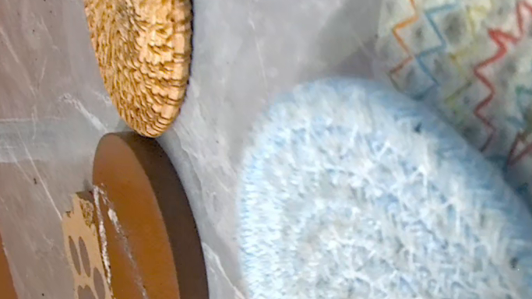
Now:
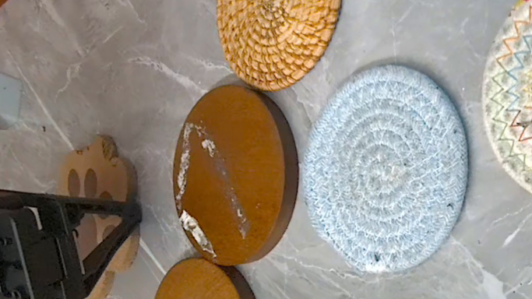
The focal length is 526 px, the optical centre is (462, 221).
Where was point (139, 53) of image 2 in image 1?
[63, 89]
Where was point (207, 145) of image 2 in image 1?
[112, 217]
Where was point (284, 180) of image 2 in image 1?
[178, 277]
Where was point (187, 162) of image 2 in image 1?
[104, 237]
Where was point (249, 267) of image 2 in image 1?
out of view
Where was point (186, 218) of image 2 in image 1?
out of view
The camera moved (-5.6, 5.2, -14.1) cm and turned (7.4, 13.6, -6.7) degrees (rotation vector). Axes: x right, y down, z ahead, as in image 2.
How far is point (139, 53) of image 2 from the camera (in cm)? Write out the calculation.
In image 1: (63, 89)
Lens distortion: small, but non-square pixels can throw off triangulation
Depth ≈ 40.5 cm
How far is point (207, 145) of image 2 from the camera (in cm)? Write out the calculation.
In image 1: (112, 217)
Lens distortion: small, but non-square pixels can throw off triangulation
Depth ≈ 34.9 cm
